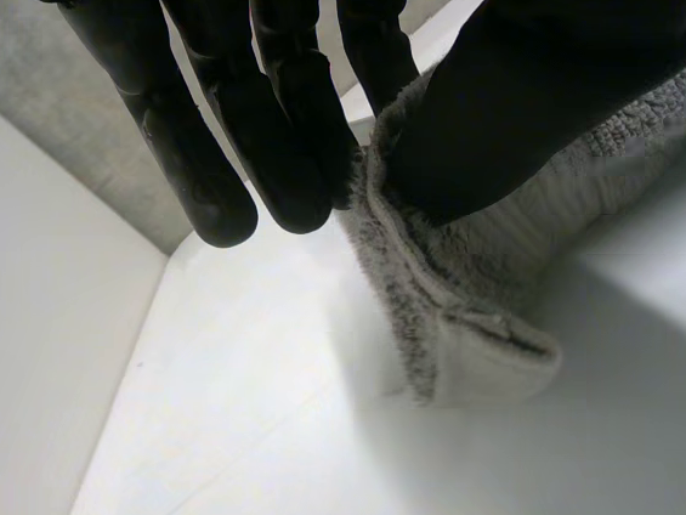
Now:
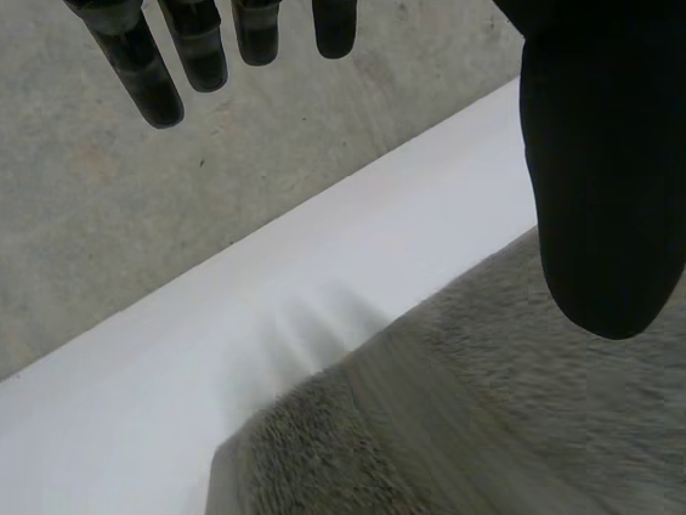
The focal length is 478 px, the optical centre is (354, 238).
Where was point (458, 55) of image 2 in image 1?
out of view
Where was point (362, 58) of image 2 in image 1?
out of view
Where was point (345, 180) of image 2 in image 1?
[415, 33]
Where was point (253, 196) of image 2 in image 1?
[340, 63]
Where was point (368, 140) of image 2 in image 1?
out of view
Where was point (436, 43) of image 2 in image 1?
out of view
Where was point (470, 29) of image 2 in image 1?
out of view
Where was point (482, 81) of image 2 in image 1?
out of view
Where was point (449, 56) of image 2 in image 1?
out of view
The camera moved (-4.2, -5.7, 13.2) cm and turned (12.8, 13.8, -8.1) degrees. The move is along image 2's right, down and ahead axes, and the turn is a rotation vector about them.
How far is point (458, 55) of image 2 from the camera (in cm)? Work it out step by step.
In image 1: out of view, so can't triangulate
Estimated depth ~ 63.3 cm
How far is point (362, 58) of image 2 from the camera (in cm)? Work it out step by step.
In image 1: out of view, so can't triangulate
Estimated depth ~ 58.6 cm
